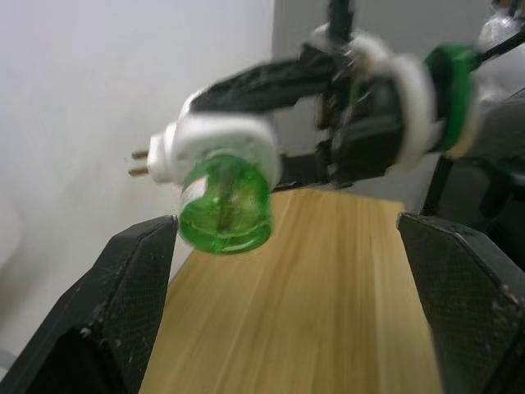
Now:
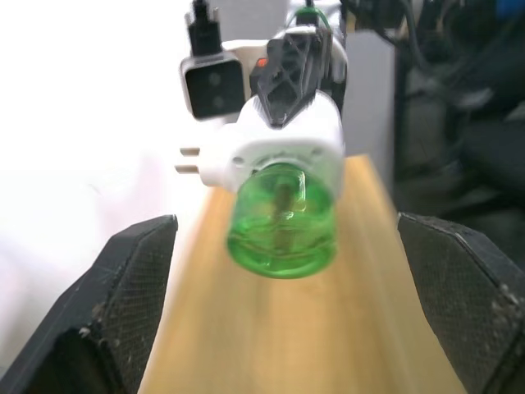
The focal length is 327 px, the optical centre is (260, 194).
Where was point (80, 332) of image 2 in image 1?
on the gripper
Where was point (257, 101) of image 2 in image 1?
moved
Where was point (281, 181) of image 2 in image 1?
moved
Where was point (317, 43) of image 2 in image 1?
moved
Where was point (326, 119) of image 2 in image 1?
moved
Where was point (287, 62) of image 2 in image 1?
moved
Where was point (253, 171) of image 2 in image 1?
moved
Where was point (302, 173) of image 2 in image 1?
moved
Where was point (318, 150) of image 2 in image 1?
moved
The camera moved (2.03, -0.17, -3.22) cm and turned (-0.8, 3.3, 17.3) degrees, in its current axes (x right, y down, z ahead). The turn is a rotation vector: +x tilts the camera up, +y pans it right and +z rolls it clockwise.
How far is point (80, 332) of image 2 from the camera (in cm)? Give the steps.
Same point in image 1: it moves with the camera, so can't triangulate
Depth ≈ 5.5 cm
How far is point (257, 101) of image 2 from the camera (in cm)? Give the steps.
Same point in image 1: it moved, so can't triangulate
Depth ≈ 14.7 cm
